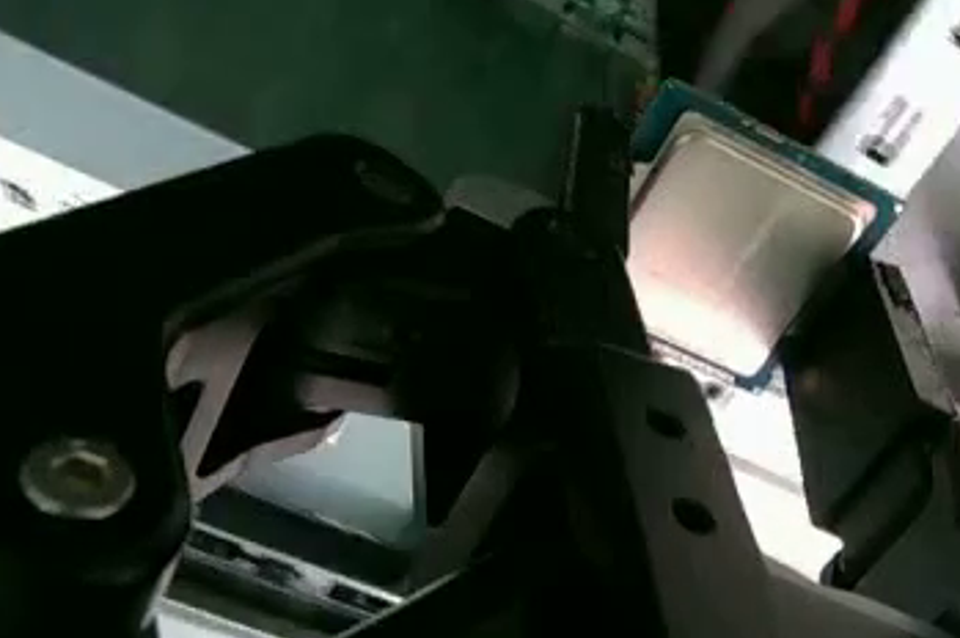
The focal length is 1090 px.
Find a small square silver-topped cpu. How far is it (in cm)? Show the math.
Pixel: (735, 226)
Opposite edges: (677, 348), (779, 156)
Apparent span = √((779 - 677)² + (348 - 156)²) = 217 px
True span ≈ 3.1 cm
Depth = focal length × true span / apparent span = 1090 × 3.1 / 217 = 15.6 cm
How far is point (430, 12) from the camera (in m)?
0.284
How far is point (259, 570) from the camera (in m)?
0.234
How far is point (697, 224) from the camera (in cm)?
14.7
